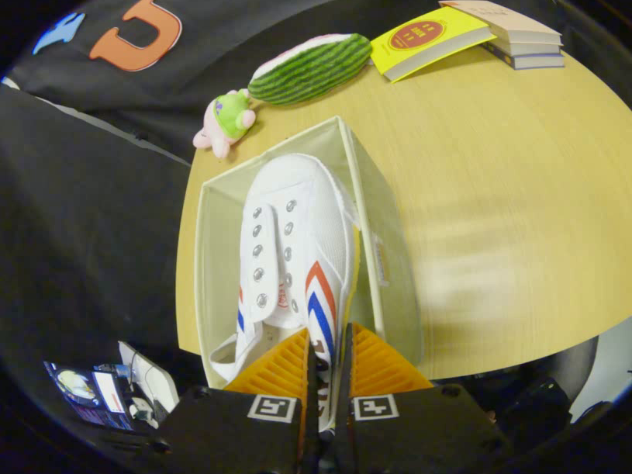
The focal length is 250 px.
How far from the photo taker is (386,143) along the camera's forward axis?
1.255ft

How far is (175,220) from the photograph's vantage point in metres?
0.979

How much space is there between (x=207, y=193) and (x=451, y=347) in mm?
384

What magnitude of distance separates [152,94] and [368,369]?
104.2 centimetres

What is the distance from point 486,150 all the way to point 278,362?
1.260 ft

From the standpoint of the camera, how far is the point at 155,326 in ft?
3.010

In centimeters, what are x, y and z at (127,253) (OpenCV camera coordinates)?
(-76.6, 7.7, 82.4)

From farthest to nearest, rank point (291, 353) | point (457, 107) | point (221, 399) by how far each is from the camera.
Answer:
point (457, 107) → point (291, 353) → point (221, 399)

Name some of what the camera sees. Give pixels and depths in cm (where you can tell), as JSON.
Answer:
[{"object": "small plush toy", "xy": [225, 123], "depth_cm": 53.2}, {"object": "watermelon-slice cushion", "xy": [309, 68], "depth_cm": 39.6}, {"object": "open translucent storage box", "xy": [396, 271]}, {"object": "wooden table", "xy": [523, 202], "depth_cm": 24.7}, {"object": "white canvas shoe", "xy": [291, 248]}, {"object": "yellow book", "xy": [427, 40]}]

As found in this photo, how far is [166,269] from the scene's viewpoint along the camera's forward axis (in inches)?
37.96

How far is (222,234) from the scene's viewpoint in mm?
309

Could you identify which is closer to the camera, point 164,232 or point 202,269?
point 202,269

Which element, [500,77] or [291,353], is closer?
[291,353]

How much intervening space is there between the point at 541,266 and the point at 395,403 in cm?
29.6

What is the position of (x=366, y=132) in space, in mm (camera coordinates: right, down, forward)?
(88, -213, 410)

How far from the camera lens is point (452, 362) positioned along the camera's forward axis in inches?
9.89

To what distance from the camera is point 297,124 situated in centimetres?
51.6

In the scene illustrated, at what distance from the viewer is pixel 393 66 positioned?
1.195 ft
